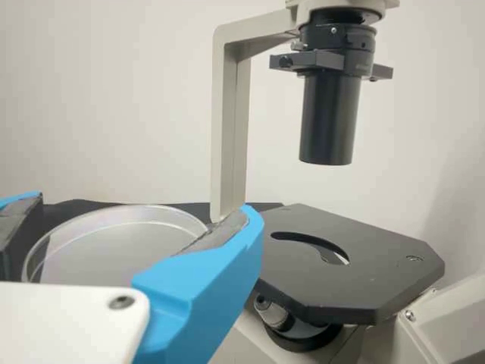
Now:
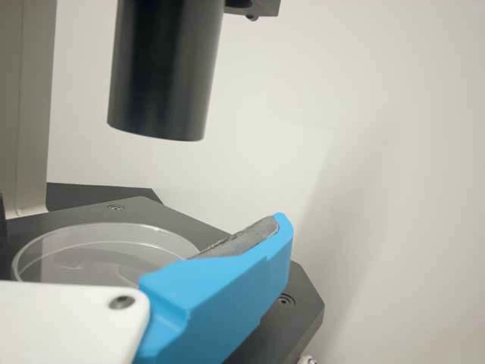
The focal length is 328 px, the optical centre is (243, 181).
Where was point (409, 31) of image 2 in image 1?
out of view
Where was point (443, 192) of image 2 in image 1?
out of view
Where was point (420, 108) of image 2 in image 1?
out of view
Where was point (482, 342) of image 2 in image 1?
out of view
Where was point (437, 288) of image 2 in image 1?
out of view
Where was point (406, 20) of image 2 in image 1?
out of view
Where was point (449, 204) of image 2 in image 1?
out of view
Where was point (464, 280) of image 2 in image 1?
out of view
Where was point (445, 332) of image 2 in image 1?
out of view
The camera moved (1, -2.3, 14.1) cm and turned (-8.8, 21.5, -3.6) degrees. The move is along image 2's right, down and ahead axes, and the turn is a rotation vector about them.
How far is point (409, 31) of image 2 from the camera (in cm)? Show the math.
Match in image 1: out of view, so can't triangulate
Depth ≈ 39.4 cm
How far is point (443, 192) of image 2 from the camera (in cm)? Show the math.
Match in image 1: out of view, so can't triangulate
Depth ≈ 38.2 cm
